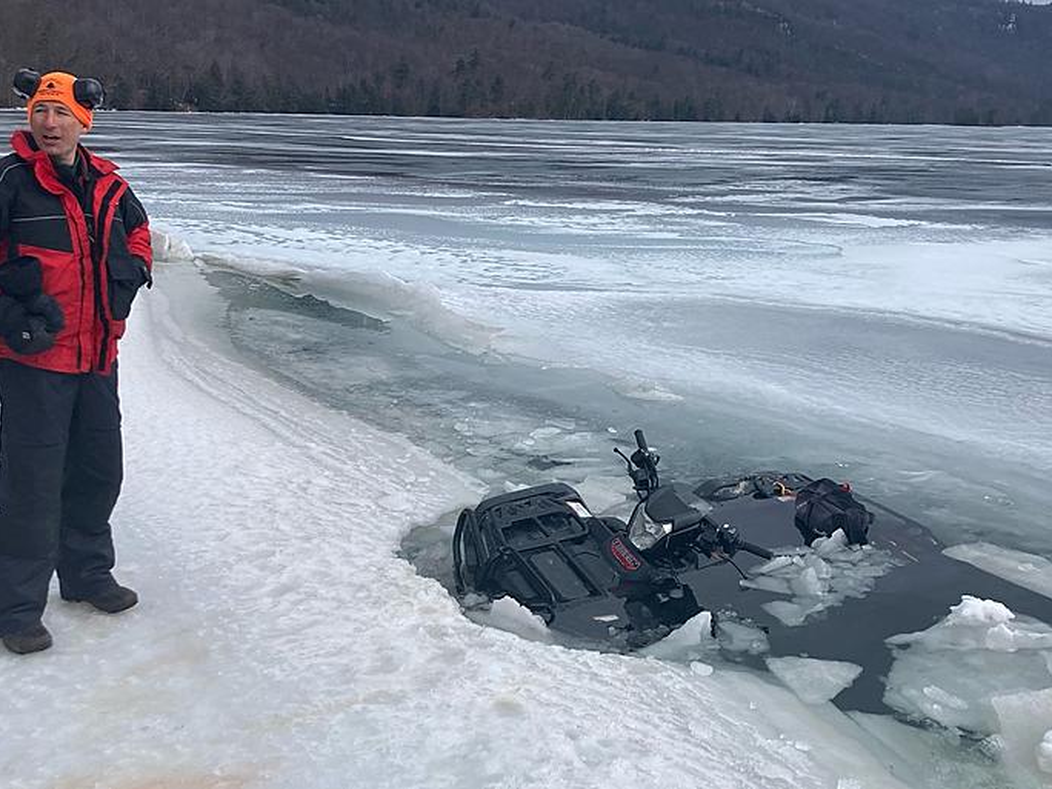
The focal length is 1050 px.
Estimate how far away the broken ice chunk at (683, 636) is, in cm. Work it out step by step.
Opposite edges: (639, 655), (711, 612)
True size ≈ 30.6 cm
Size in the image = √((711 - 639)² + (655 - 612)²) = 84 px
Distance = focal length · true size / size in the image = 1050 · 30.6 / 84 = 382.5 cm
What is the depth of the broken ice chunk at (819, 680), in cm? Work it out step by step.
Opposite edges: (764, 661), (861, 672)
True size ≈ 34.6 cm
Size in the image = √((861 - 764)² + (672 - 661)²) = 98 px
Distance = focal length · true size / size in the image = 1050 · 34.6 / 98 = 370.7 cm
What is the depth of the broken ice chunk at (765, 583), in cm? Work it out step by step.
Opposite edges: (738, 582), (789, 587)
True size ≈ 21.9 cm
Size in the image = √((789 - 738)² + (587 - 582)²) = 51 px
Distance = focal length · true size / size in the image = 1050 · 21.9 / 51 = 450.9 cm
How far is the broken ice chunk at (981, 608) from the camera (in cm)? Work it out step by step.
Opposite edges: (953, 606), (1013, 619)
True size ≈ 24.1 cm
Size in the image = √((1013 - 953)² + (619 - 606)²) = 61 px
Distance = focal length · true size / size in the image = 1050 · 24.1 / 61 = 414.8 cm
